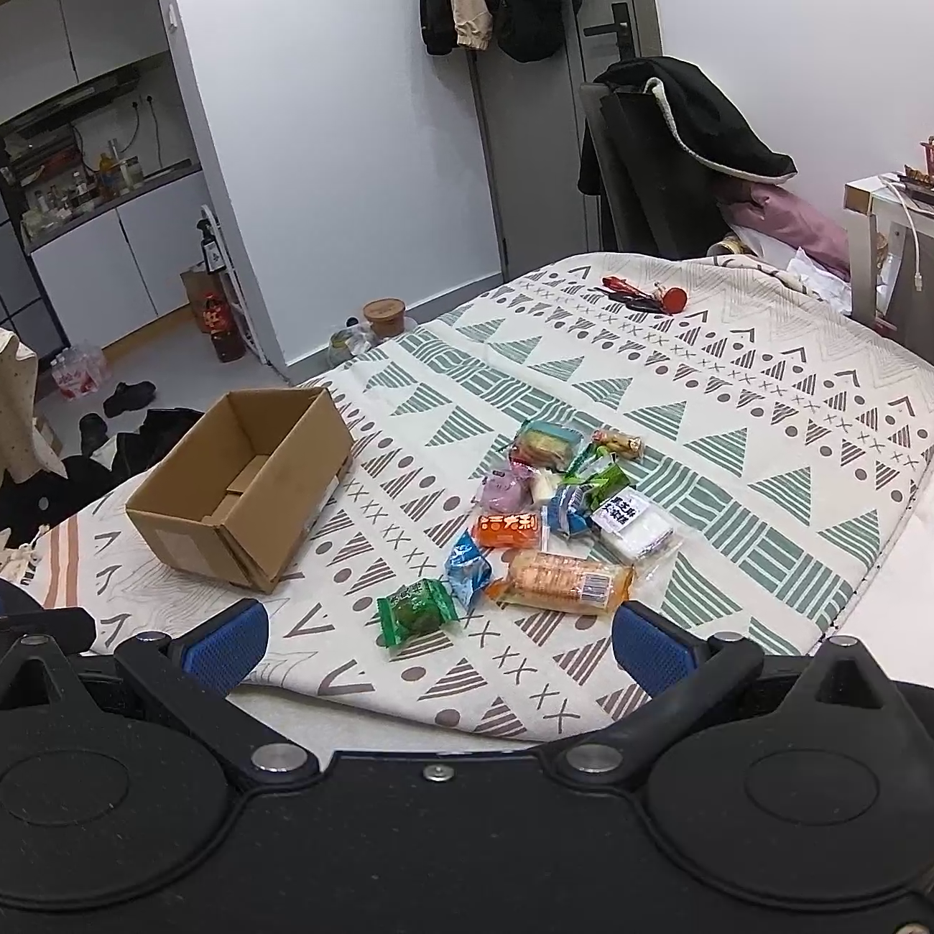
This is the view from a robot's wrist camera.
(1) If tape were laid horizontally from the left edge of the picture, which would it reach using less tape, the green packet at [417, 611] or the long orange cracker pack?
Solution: the green packet
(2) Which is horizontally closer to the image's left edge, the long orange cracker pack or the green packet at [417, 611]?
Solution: the green packet
